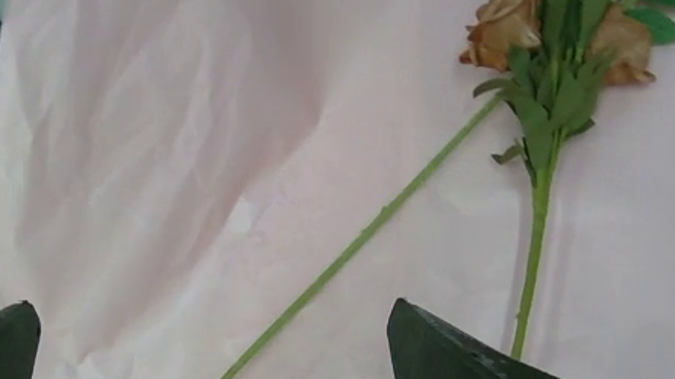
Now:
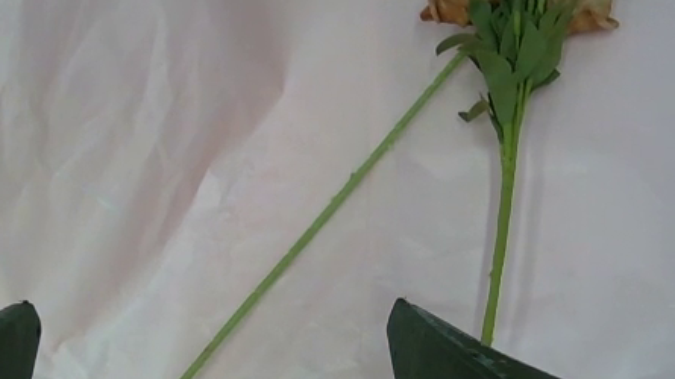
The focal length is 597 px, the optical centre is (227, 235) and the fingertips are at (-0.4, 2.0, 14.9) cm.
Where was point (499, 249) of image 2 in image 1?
[527, 292]
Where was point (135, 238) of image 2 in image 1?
[166, 257]
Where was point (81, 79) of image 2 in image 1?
[126, 100]
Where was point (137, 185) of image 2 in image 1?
[172, 205]
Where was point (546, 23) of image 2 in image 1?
[584, 73]
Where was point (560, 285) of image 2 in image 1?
[587, 330]
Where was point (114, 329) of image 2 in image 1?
[140, 345]
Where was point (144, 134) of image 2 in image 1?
[182, 156]
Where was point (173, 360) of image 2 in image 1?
out of view
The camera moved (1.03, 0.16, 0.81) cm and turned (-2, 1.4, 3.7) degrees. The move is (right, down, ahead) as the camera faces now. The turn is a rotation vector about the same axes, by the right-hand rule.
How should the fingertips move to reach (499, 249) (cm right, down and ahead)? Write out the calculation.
Match in image 1: (527, 292)
Lens distortion: small, but the parallax is too slight for a reliable depth
Depth ≈ 30.9 cm
Right of the camera = (x − centre x) × depth / focal length = (499 − 227) × 30.9 / 597 = 14.1 cm
Down from the camera = (y − centre y) × depth / focal length = (249 − 235) × 30.9 / 597 = 0.7 cm
Offset = (right, down, depth) − fingertips = (14.1, 0.7, 30.9) − (-0.4, 2.0, 14.9) = (14.5, -1.3, 16.0) cm
Between the fingers? no
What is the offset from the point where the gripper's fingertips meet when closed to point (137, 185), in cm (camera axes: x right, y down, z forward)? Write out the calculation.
Match in image 1: (172, 205)
Lens distortion: small
With the camera's turn undone = (172, 205) rotated by (2, -1.4, -3.7) degrees = (155, 188)
Disparity in x = 155 − 137 = 18 px
Pixels from centre = 155 − 227 = -72 px
Depth = (focal length × move right − pixels from centre × move ahead) / disparity = (597 × 1.03 − (-72) × 0.81) / 18 = (614.91 − (-58.32)) / 18 = 673.23 / 18 = 37.4 cm
Right of the camera = (x − centre x) × depth / focal length = (137 − 227) × 37.4 / 597 = -5.6 cm
Down from the camera = (y − centre y) × depth / focal length = (185 − 235) × 37.4 / 597 = -3.1 cm
Offset = (right, down, depth) − fingertips = (-5.6, -3.1, 37.4) − (-0.4, 2.0, 14.9) = (-5.2, -5.1, 22.5) cm
Between the fingers? no
